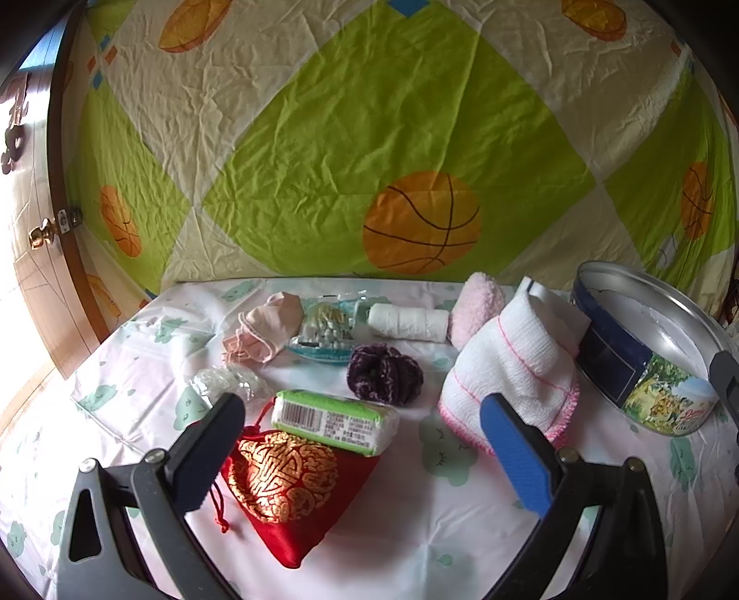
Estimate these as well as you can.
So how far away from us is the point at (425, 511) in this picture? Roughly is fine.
approx. 13 cm
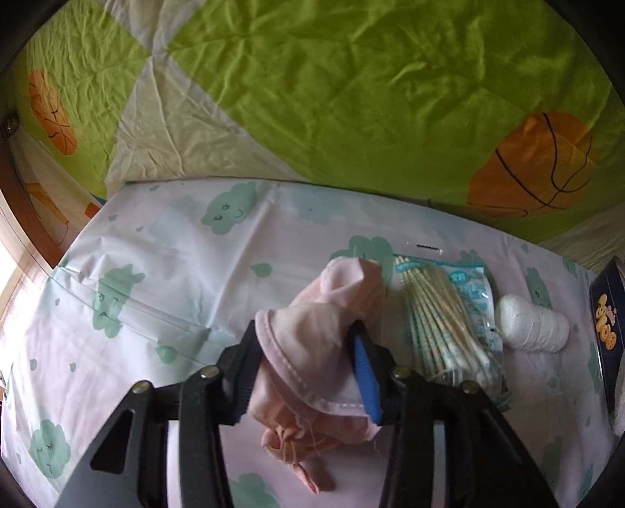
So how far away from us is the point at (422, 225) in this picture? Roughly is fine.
approx. 19 cm
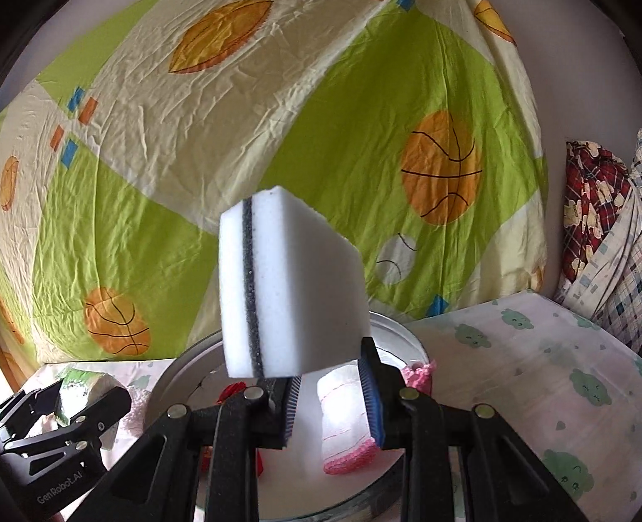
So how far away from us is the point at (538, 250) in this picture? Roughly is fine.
approx. 31 cm
